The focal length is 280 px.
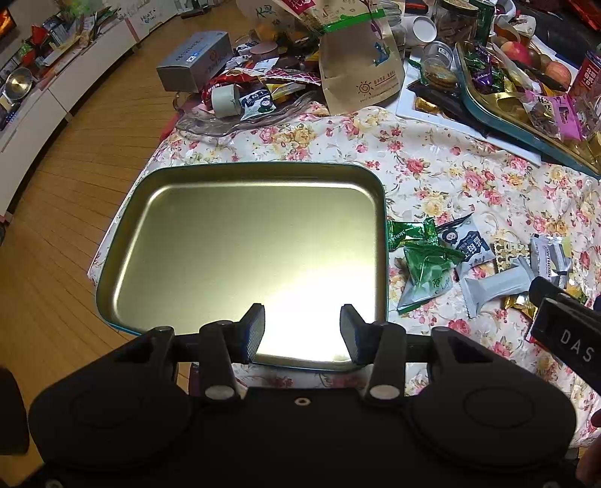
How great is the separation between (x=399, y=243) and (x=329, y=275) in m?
0.07

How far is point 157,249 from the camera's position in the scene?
0.979 ft

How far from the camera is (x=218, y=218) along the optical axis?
1.010ft

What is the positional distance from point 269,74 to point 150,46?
1798 millimetres

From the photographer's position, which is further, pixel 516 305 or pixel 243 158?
pixel 243 158

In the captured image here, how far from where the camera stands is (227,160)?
1.133 feet

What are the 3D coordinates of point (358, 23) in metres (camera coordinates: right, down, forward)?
(0.071, -0.286, 0.273)

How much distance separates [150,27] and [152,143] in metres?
1.54

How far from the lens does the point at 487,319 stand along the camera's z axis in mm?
230

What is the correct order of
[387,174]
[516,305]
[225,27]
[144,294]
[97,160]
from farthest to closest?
[225,27] > [97,160] > [387,174] > [144,294] > [516,305]

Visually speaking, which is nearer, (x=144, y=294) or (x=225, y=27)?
(x=144, y=294)

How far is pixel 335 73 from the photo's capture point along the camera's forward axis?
0.31 metres

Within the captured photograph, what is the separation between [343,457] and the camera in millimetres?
42

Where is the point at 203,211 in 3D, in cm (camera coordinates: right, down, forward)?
(-11.8, -3.9, 31.5)

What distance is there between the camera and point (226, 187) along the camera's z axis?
0.33m

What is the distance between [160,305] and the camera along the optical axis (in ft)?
0.88

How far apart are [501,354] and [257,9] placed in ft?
1.88

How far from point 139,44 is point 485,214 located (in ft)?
7.66

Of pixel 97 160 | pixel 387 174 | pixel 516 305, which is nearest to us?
pixel 516 305

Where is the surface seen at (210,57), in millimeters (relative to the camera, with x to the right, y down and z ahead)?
(-152, -305, 365)

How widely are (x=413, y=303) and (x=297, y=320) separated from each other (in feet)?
0.35

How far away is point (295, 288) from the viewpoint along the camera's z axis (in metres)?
0.27

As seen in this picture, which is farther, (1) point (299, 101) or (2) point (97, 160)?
(2) point (97, 160)
